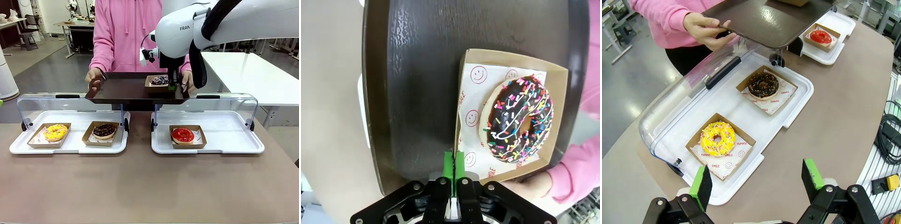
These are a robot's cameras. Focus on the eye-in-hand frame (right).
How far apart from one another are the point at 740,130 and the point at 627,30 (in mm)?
3497

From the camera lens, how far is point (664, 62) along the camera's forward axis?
196.7cm

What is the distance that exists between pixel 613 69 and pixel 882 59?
3286 millimetres

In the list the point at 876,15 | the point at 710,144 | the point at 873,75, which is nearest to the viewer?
the point at 710,144

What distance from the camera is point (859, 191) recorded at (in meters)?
0.09

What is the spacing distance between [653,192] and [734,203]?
46.81 inches

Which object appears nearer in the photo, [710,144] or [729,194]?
[729,194]

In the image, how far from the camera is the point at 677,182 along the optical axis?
1.351ft

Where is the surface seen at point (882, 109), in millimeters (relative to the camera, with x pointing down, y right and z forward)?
(-17, 468, 472)

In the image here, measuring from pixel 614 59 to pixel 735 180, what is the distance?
3.12m

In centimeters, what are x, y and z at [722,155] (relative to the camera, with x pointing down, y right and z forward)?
(10.5, -7.4, 41.8)

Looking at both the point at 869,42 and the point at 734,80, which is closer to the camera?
the point at 734,80

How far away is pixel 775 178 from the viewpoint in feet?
1.33

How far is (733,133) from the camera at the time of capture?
0.43m

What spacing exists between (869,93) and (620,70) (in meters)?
2.97

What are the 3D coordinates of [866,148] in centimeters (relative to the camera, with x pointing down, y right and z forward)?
(10.3, 34.5, 41.7)

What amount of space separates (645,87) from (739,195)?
1.96 meters

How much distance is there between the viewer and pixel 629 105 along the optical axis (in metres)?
1.67

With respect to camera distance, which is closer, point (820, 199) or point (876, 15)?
point (820, 199)

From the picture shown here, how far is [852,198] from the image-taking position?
8.5 centimetres

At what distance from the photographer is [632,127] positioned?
145.8 cm

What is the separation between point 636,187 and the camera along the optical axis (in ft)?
3.83

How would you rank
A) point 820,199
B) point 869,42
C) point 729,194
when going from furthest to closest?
point 869,42 → point 729,194 → point 820,199
